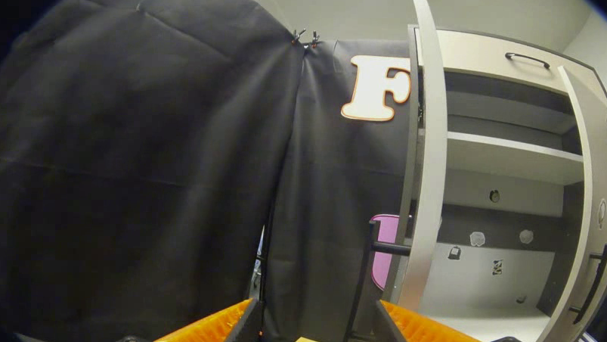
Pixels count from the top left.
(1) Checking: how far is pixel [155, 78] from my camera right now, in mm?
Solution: Around 381 millimeters.
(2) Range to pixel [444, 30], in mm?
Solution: Around 388 millimeters.
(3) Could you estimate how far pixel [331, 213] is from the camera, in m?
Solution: Around 0.731 meters.
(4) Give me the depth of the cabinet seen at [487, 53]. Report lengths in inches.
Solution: Around 13.2 inches.
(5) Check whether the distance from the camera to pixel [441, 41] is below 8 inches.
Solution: Nope.
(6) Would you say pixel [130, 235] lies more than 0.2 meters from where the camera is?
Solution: Yep.
